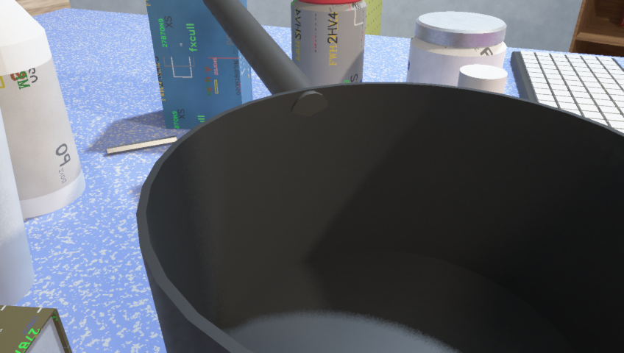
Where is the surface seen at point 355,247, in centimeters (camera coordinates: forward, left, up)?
(31.4, -2.8, -4.6)

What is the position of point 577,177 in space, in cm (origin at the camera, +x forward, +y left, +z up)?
(23.2, -12.5, -0.1)

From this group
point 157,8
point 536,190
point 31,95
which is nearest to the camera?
point 536,190

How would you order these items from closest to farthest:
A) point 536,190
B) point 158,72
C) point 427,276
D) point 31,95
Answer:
1. point 536,190
2. point 427,276
3. point 31,95
4. point 158,72

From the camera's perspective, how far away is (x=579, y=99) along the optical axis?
20.16 inches

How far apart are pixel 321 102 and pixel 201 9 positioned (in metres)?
0.222

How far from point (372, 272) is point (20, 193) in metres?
0.250

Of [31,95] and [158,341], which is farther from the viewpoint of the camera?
[31,95]

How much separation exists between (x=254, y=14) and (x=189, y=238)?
2530 mm

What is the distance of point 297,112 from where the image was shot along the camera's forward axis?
257 mm

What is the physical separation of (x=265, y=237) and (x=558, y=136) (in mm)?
161

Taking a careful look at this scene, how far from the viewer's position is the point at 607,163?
0.216 m

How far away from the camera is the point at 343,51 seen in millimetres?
464

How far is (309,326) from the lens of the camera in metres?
0.261

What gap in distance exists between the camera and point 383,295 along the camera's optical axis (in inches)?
11.07

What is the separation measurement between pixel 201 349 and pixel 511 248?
20.8 centimetres

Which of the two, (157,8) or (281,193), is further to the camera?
(157,8)

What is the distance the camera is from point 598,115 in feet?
1.559

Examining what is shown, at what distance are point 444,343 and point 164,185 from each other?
0.162 metres

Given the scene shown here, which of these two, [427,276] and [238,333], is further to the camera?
[427,276]

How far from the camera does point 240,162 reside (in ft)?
0.801

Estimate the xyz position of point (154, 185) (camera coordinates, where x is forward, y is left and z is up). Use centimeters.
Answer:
(17.5, 5.6, -0.3)

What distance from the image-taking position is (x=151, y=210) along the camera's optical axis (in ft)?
0.546
